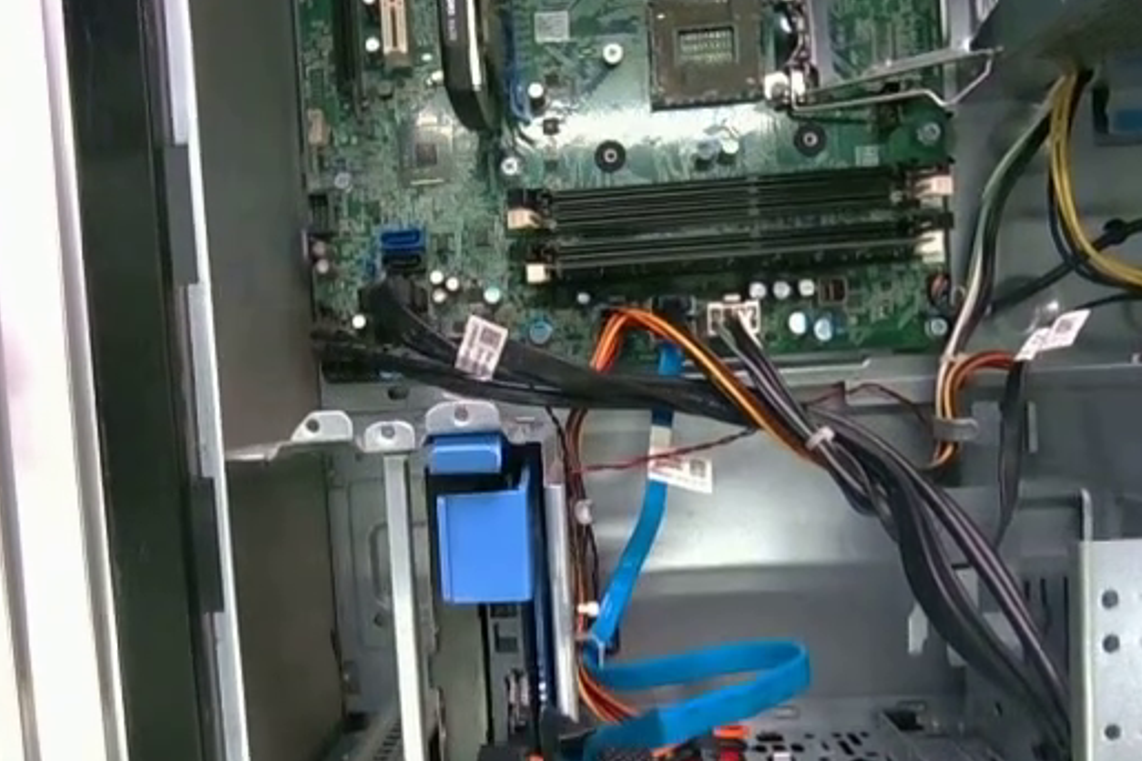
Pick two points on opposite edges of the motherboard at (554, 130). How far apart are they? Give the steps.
True size ≈ 24.4 cm
Endpoints: (304, 130), (947, 130)
Size in the image = 947 − 304 = 643 px
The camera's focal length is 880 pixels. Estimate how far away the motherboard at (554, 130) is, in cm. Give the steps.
Depth = focal length × true size / size in the image = 880 × 24.4 / 643 = 33.4 cm
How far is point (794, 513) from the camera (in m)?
0.357
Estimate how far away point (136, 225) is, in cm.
19.6
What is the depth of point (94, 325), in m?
0.198
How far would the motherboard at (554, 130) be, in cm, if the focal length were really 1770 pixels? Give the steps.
Depth = focal length × true size / size in the image = 1770 × 24.4 / 643 = 67.2 cm
